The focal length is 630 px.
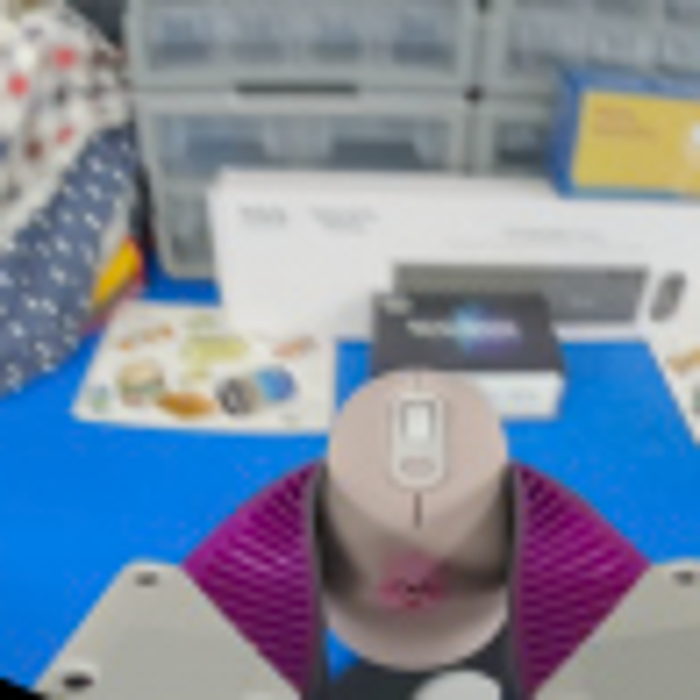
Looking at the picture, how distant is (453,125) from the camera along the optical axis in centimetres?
48.7

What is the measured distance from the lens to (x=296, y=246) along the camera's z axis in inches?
19.60

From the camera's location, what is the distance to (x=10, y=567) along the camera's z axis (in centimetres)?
36.9

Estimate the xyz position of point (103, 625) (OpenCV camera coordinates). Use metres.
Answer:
(-0.041, 0.047, 0.090)

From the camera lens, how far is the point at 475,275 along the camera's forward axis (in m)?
0.505

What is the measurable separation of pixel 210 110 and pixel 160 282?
0.198 meters

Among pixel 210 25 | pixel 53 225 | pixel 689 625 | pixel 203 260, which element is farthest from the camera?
pixel 203 260

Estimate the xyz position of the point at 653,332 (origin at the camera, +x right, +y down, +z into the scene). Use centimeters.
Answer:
(28.2, -0.8, 53.9)

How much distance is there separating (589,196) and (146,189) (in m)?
0.401

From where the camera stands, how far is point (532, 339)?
473 millimetres

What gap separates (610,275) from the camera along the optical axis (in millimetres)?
498

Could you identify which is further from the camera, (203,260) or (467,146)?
(203,260)

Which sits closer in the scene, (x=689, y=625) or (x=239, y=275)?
(x=689, y=625)

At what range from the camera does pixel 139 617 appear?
0.307 feet

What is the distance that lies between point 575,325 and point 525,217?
126mm

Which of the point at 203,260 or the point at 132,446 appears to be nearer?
the point at 132,446

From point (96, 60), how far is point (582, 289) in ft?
1.621

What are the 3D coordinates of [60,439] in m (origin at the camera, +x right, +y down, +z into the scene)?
(-0.232, 0.081, 0.463)

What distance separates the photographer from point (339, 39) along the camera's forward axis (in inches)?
17.73

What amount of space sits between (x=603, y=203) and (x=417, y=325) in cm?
17.6

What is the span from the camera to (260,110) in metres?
0.492

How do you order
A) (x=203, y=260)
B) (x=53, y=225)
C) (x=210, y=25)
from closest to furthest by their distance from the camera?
(x=210, y=25)
(x=53, y=225)
(x=203, y=260)

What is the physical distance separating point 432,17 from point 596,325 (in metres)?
0.305
